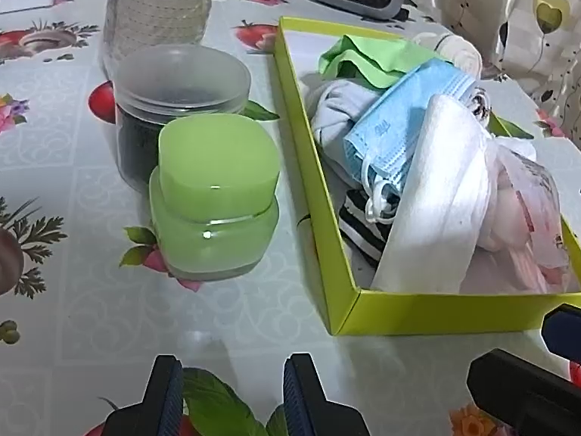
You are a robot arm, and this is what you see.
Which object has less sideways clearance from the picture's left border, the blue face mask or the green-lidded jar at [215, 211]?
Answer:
The green-lidded jar
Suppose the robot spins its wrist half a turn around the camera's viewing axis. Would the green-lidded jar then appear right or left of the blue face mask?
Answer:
Right
